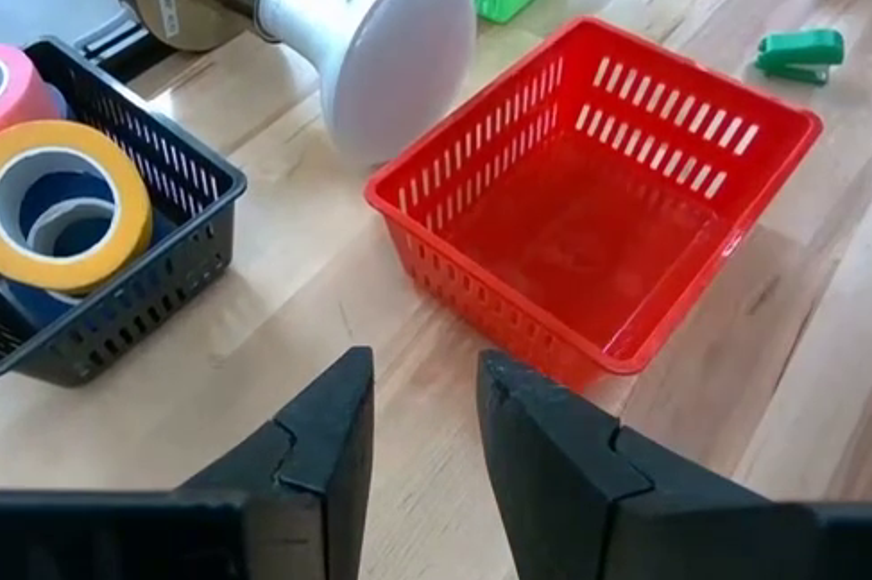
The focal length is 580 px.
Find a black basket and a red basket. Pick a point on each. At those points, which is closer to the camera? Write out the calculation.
Black basket: pixel (167, 145), depth ≈ 25.2 cm
Red basket: pixel (581, 192), depth ≈ 28.9 cm
Comparison: 25.2 < 28.9
Answer: black basket
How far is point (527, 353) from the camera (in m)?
0.23
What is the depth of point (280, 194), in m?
0.30
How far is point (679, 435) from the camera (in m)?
0.22
